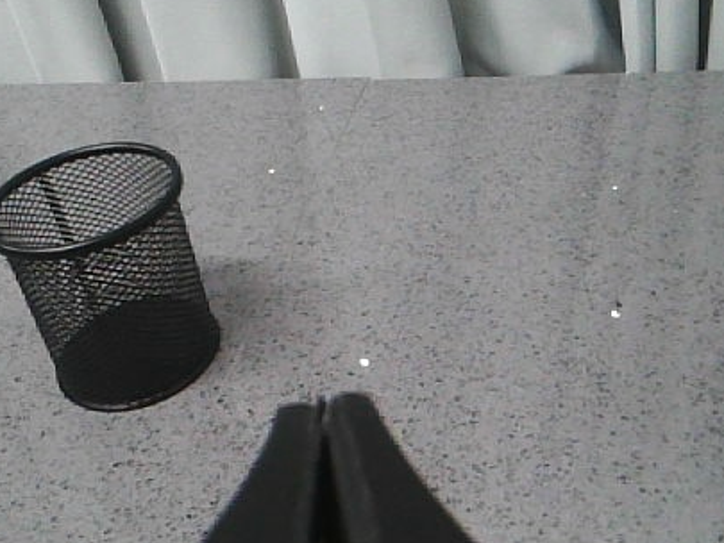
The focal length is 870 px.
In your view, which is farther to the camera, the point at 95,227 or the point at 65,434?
the point at 95,227

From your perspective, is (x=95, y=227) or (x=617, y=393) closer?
(x=617, y=393)

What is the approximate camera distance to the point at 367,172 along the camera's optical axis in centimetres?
54.7

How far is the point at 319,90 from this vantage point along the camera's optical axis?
2.126ft

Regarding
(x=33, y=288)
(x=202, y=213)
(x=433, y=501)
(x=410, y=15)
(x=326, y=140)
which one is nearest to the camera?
(x=433, y=501)

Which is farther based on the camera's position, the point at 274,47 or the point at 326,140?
the point at 274,47

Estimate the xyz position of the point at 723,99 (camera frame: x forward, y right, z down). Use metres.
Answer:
(0.559, 0.227, -0.109)

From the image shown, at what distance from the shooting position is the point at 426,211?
50.5cm

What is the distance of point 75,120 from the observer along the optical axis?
0.660m

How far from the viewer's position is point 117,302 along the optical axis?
0.372 meters

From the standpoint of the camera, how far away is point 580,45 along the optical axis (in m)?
0.651

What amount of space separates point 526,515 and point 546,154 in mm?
262

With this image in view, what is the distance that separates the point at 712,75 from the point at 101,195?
403 mm

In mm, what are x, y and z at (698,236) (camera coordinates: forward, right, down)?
(453, 170, -18)

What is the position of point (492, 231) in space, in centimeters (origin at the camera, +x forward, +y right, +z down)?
(48.0, 7.1, -2.2)

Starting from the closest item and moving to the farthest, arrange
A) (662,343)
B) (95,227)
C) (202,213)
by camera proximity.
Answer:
(662,343) < (95,227) < (202,213)

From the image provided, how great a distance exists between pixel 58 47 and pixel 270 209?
30.0 centimetres

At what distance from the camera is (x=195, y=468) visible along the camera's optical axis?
14.64 inches

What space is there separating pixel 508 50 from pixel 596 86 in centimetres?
9.9

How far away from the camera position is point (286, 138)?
23.39 inches

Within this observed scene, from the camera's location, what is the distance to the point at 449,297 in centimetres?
44.0

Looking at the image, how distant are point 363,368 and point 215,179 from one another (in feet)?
0.692

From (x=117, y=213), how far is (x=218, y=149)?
0.574ft
